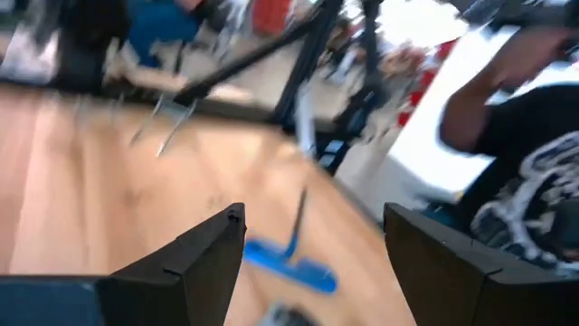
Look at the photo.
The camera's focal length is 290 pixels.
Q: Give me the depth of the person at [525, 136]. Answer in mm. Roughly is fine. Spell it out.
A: six hundred twenty-four millimetres
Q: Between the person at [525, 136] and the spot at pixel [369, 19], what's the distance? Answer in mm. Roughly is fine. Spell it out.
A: four hundred thirty-one millimetres
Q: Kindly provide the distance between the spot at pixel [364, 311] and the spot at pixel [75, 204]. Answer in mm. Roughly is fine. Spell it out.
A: two hundred ninety-six millimetres
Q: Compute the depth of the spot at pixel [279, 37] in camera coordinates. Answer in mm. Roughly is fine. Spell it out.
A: five hundred twenty-seven millimetres
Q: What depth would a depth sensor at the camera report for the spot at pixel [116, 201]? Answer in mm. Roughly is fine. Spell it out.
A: two hundred eighty-eight millimetres
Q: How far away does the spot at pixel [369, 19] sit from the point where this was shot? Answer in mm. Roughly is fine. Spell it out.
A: six hundred ninety-two millimetres
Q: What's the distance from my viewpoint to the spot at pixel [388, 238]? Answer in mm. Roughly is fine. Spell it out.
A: one hundred one millimetres
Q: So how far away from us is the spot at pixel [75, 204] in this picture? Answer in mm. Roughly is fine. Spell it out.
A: two hundred sixty-six millimetres
